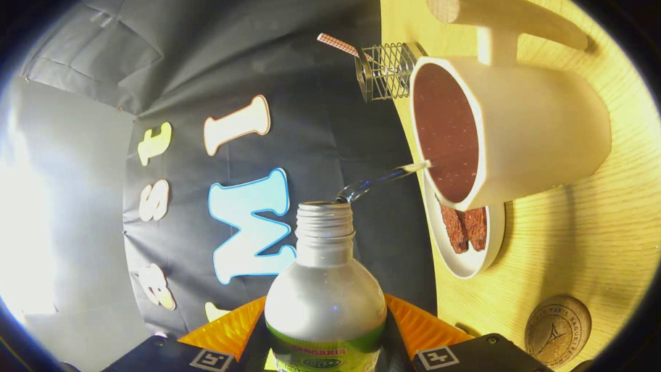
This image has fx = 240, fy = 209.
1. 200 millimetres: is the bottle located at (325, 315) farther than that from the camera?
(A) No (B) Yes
(A) No
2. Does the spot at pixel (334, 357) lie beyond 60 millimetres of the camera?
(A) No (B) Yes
(B) Yes
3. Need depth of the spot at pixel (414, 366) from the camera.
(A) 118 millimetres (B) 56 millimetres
(B) 56 millimetres
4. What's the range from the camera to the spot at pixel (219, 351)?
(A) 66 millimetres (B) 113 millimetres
(A) 66 millimetres
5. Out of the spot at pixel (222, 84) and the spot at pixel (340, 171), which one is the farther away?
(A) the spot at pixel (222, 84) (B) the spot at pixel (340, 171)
(A) the spot at pixel (222, 84)
